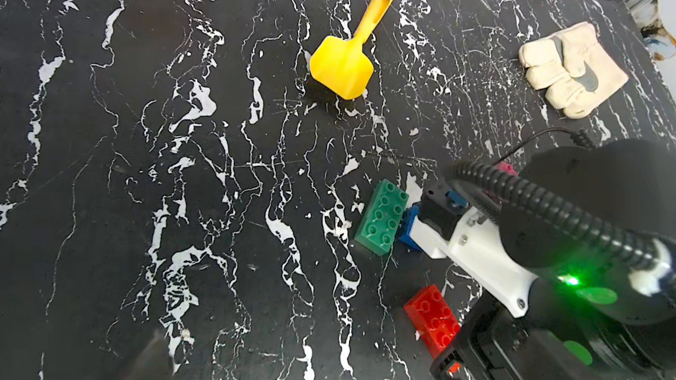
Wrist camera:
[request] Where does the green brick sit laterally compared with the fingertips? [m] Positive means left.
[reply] -0.031
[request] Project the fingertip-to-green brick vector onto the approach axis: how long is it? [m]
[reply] 0.221
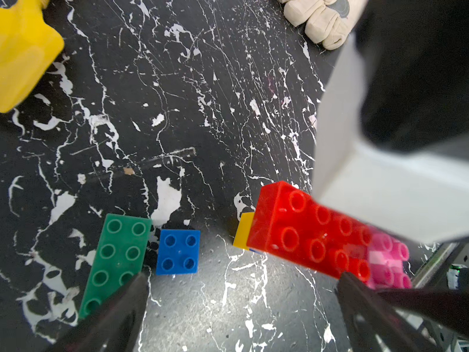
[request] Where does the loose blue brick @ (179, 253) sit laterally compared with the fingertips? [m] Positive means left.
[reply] 0.051
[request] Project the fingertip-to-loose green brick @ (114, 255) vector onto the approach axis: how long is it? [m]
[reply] 0.037
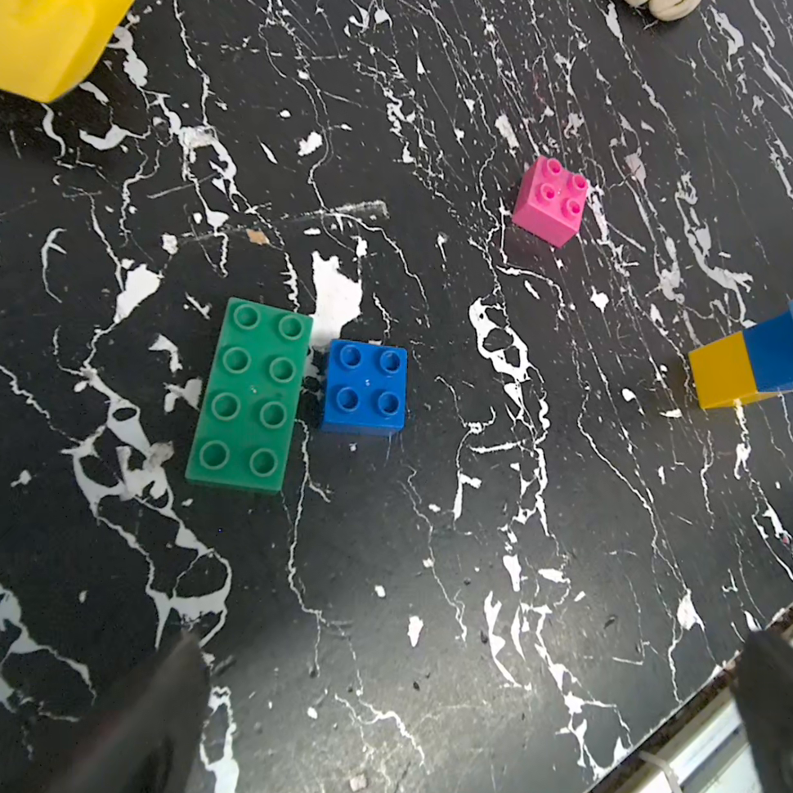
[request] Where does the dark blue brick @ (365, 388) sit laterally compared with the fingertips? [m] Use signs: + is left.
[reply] 0.043
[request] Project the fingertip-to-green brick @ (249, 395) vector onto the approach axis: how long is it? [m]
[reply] 0.106
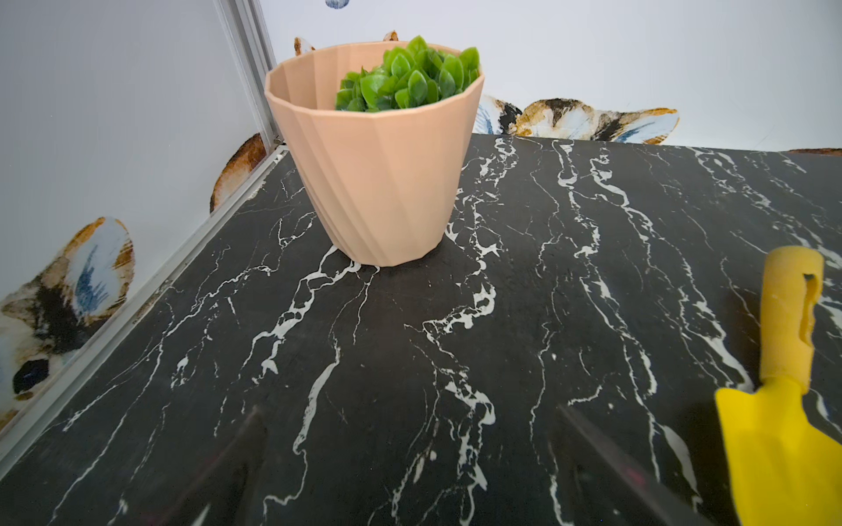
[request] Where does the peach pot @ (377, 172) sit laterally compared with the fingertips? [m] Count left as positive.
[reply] 0.019
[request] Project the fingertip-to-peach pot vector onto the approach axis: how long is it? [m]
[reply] 0.101
